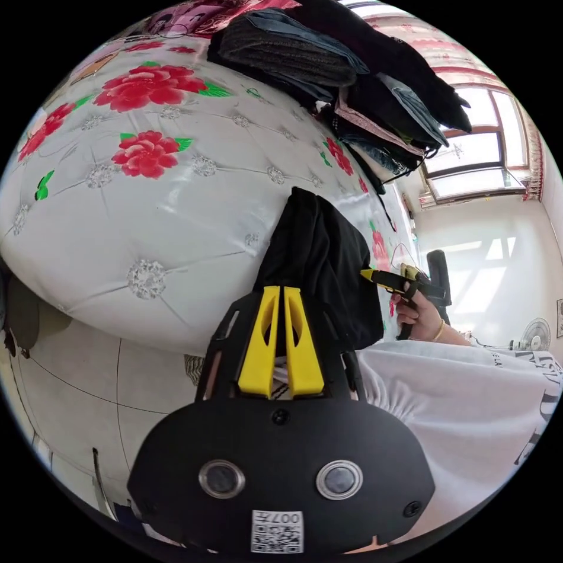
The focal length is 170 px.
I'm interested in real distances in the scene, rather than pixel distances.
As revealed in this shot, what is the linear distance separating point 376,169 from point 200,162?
87.4 centimetres

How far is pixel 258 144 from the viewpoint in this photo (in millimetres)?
267

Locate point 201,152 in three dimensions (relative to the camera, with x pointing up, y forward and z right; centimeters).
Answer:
(19.6, 19.1, -12.1)

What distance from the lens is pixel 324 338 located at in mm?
81

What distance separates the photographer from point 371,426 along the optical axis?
0.038m

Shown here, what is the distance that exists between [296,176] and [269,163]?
0.074 meters

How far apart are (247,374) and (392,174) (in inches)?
40.57

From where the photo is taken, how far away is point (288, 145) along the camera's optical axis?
0.328 metres

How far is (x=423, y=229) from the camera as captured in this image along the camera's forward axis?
2.135 m

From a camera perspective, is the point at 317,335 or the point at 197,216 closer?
the point at 317,335

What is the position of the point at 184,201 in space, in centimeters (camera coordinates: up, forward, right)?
(10.0, 17.3, -12.0)

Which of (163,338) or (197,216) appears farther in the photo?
(197,216)

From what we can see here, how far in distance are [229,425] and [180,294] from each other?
0.510 feet

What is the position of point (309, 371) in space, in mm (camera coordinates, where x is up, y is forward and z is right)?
(-39, 66, 12)

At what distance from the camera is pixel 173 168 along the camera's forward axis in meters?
0.164

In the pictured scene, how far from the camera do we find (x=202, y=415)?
0.140 feet

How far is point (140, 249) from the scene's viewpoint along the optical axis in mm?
136

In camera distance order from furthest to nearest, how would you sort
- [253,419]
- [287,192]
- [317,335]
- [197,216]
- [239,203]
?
[287,192] > [239,203] > [197,216] > [317,335] > [253,419]

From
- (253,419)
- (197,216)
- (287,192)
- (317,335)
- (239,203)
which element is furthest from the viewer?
(287,192)

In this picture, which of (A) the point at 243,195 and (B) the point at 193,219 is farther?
(A) the point at 243,195

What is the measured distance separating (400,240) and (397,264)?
0.330 m

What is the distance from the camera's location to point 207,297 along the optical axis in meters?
0.181
